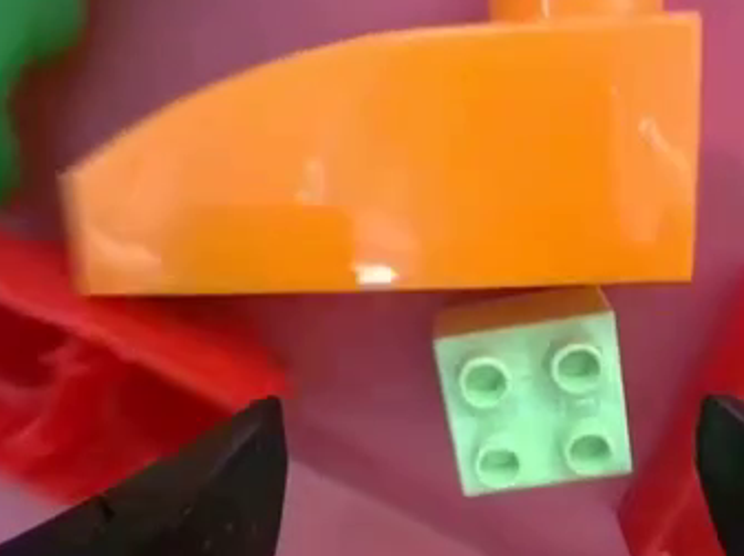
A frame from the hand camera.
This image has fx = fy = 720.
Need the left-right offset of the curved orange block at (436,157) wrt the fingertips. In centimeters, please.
left: 1.1
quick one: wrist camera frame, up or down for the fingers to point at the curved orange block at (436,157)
up
